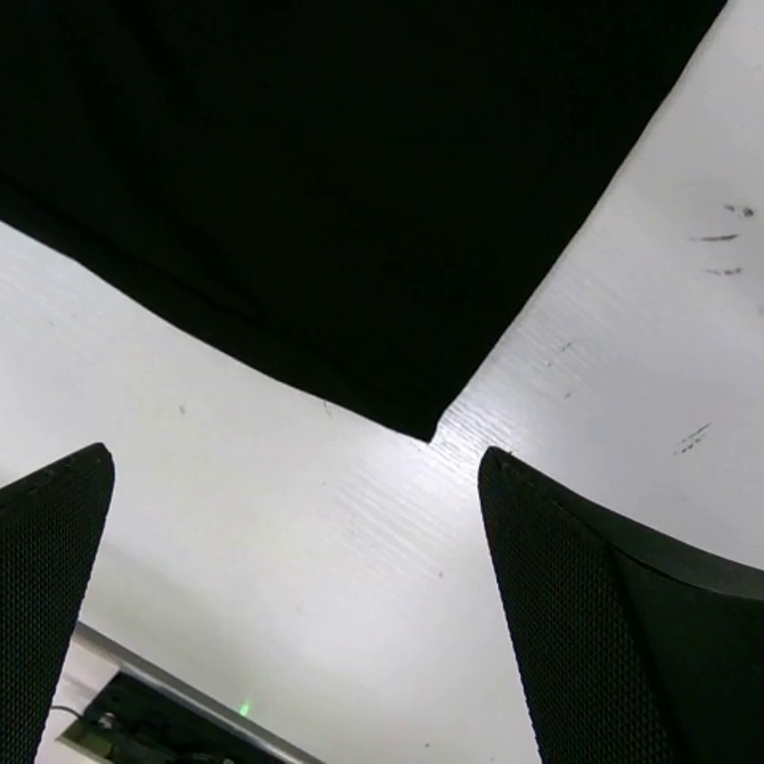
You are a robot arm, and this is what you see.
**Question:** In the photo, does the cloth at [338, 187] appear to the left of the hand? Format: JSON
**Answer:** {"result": false}

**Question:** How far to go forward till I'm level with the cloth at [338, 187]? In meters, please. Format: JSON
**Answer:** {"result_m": 0.131}

